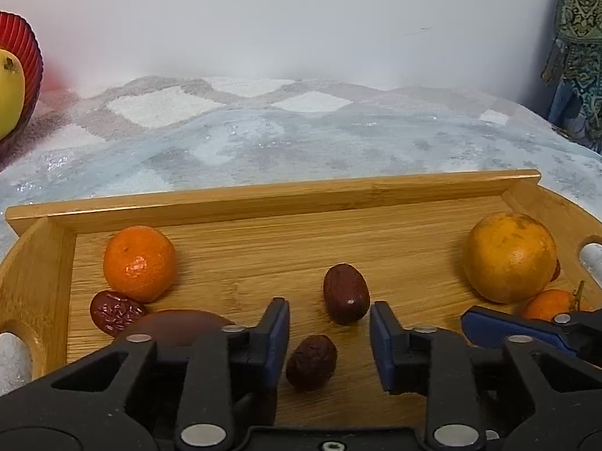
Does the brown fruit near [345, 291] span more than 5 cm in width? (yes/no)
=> no
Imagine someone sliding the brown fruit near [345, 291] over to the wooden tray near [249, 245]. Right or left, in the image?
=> left
